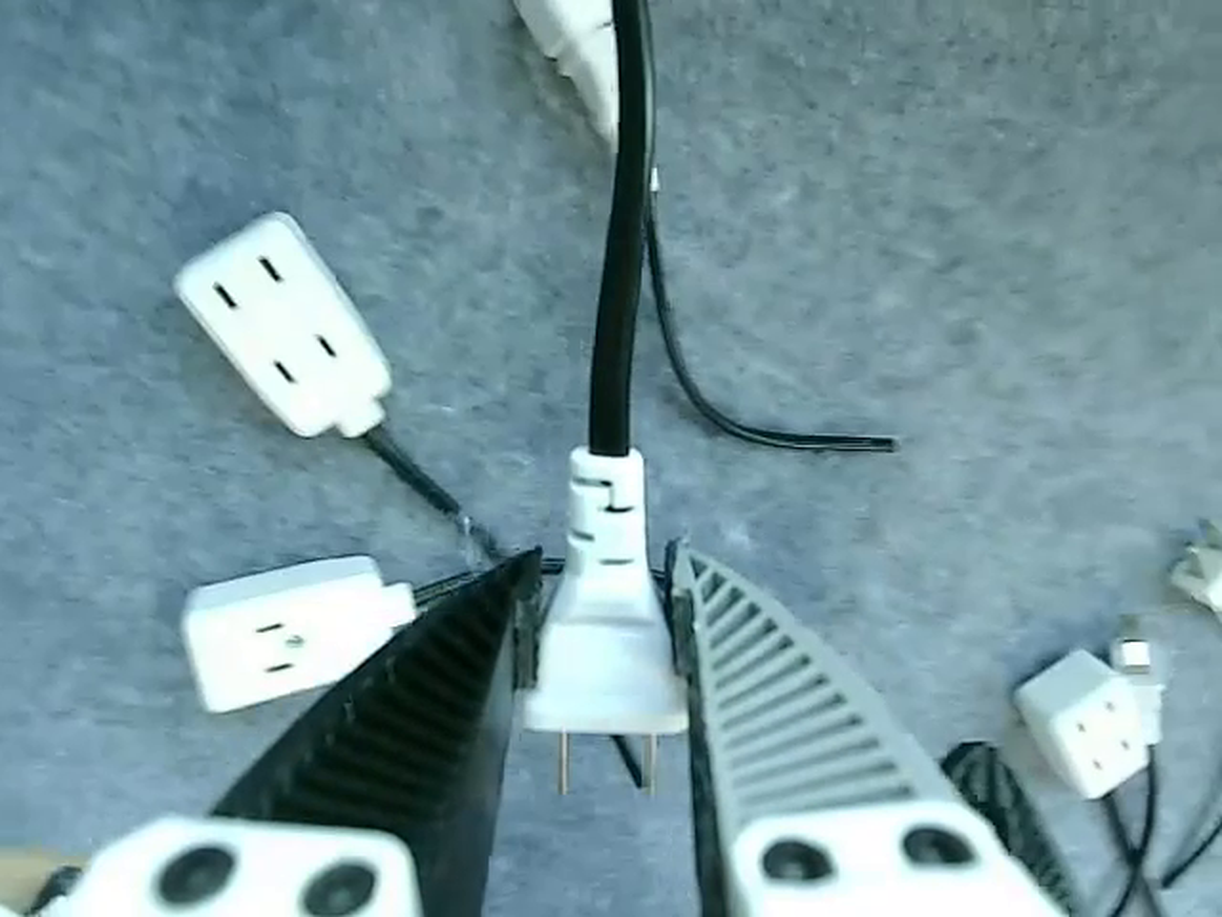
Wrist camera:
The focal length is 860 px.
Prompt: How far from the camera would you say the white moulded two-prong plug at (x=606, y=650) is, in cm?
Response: around 12.3 cm

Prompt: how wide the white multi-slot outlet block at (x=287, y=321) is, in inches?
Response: around 1.2 in

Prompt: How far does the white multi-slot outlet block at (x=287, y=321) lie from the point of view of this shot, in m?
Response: around 0.206 m

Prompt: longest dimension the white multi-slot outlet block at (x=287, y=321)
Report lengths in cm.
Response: around 5.4 cm

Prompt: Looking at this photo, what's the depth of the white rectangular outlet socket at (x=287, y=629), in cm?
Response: around 23.0 cm

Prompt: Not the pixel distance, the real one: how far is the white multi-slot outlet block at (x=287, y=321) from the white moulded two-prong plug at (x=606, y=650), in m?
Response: around 0.127 m

